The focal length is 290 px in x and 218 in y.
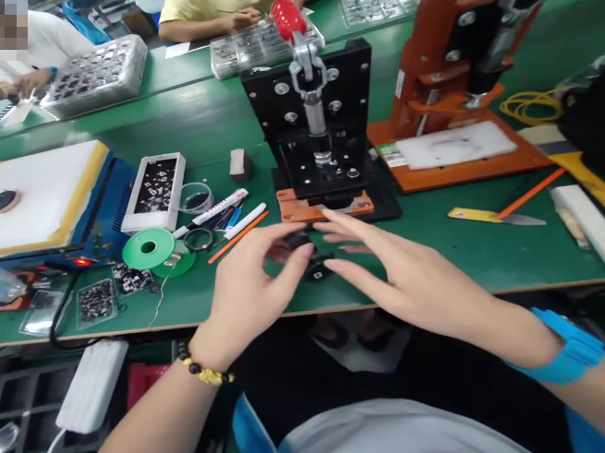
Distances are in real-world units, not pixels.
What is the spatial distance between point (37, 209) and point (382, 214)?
435 millimetres

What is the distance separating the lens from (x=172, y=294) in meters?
0.396

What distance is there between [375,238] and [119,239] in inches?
14.00

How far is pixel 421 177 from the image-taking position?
0.401 m

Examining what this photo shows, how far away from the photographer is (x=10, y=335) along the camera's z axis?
0.393m

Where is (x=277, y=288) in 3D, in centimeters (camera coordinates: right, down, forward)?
(-2.4, 7.1, 26.4)

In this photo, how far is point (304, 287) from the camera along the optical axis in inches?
15.08

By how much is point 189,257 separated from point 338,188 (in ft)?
0.813

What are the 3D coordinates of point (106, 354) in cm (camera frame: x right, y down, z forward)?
(-32.2, 27.6, 45.7)

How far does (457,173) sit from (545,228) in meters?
0.116

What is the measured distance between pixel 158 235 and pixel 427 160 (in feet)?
1.241

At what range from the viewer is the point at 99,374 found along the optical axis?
44.5 cm

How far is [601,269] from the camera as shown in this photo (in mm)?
358

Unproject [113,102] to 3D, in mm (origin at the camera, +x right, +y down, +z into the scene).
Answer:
(-514, -449, 656)

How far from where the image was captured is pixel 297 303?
38.9cm

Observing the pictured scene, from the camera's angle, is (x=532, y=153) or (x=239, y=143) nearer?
(x=532, y=153)

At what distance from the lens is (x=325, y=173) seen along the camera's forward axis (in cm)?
32.0

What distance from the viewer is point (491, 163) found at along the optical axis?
1.308 feet

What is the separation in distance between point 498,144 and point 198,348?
1.505ft
